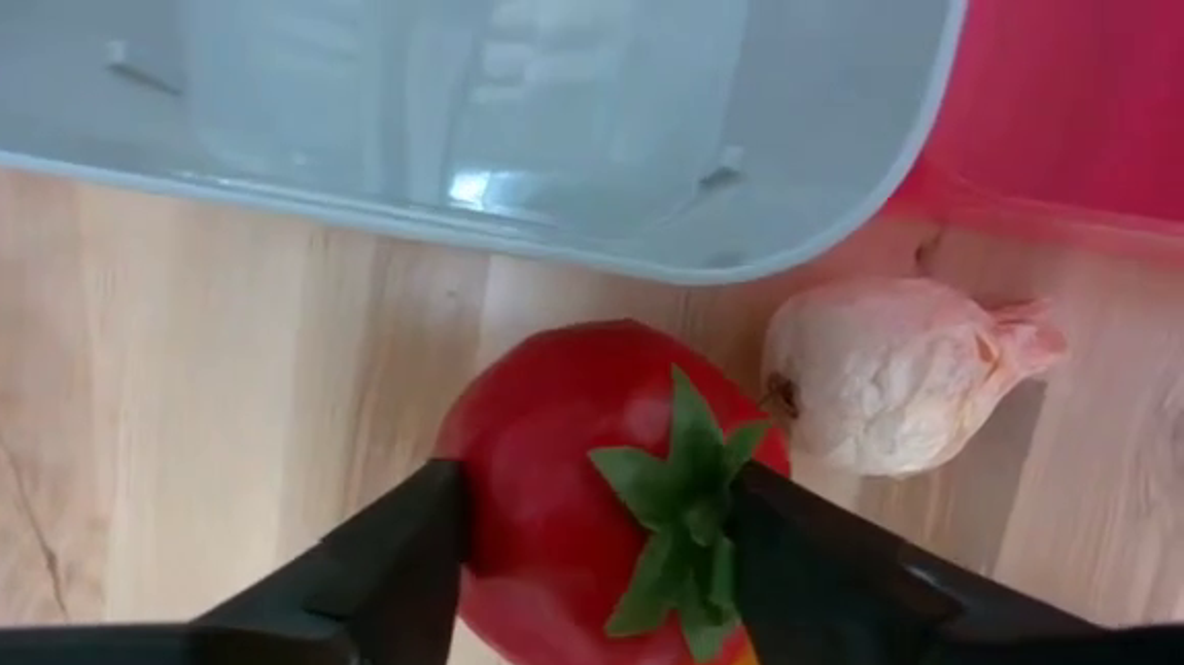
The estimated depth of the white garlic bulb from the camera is 12 cm.
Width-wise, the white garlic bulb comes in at 3 cm.
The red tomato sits 10 cm from the camera.
